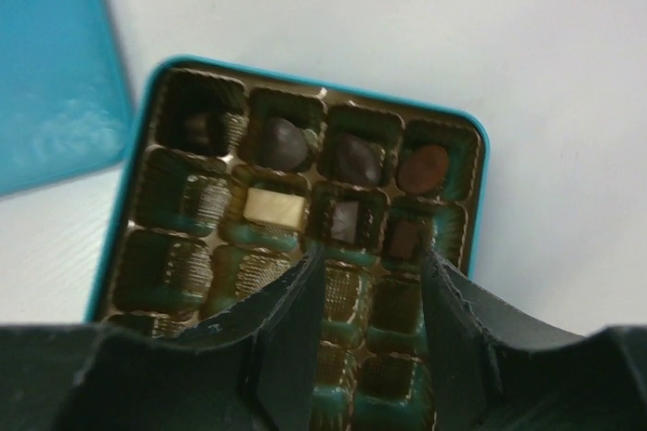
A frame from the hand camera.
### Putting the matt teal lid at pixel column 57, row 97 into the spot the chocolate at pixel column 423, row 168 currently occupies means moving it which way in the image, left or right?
right

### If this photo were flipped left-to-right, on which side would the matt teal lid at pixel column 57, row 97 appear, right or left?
right

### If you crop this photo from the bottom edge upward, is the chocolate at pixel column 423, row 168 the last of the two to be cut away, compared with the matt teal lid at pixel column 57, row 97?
no

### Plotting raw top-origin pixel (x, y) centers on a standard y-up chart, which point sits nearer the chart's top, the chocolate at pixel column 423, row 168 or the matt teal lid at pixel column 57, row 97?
the chocolate

